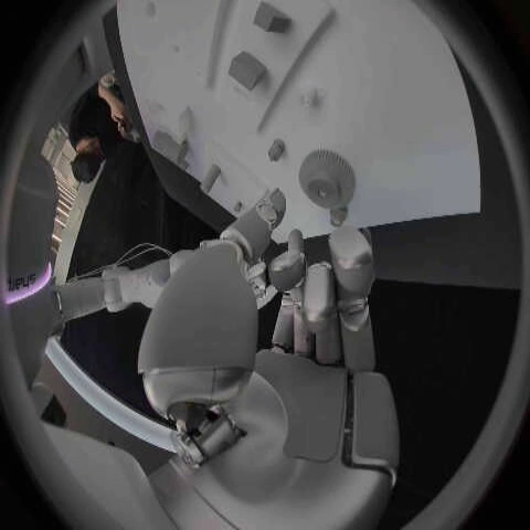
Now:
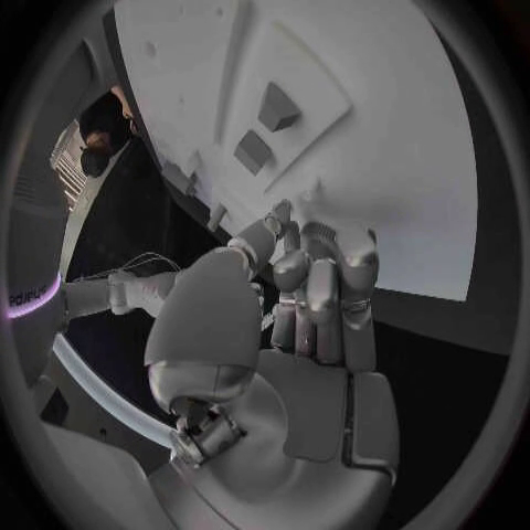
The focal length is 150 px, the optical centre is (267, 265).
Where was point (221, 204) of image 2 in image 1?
[213, 164]
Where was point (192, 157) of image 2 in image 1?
[183, 113]
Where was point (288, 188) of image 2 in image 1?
[283, 115]
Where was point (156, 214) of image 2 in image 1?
[150, 215]
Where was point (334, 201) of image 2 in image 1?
[333, 115]
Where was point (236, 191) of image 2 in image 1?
[229, 142]
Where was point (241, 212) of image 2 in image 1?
[234, 168]
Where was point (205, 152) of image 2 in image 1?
[197, 105]
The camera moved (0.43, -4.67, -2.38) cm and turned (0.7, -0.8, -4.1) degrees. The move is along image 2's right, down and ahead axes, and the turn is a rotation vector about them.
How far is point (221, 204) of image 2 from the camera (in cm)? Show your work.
Match in image 1: (213, 164)
Lens distortion: too large to triangulate
Depth by eye ≈ 22.0 cm
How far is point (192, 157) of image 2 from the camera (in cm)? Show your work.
Match in image 1: (183, 113)
Lens distortion: too large to triangulate
Depth by eye ≈ 16.1 cm
